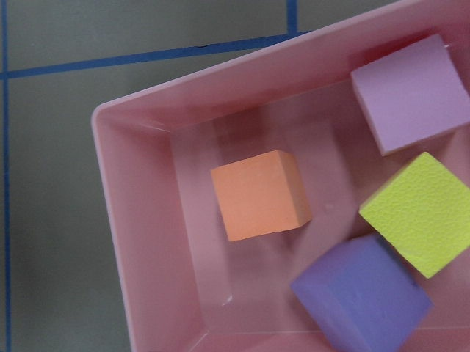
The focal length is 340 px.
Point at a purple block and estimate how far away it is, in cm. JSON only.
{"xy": [364, 300], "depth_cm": 23.8}
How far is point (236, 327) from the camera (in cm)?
34.1
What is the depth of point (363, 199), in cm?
29.6
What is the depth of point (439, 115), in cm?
22.0
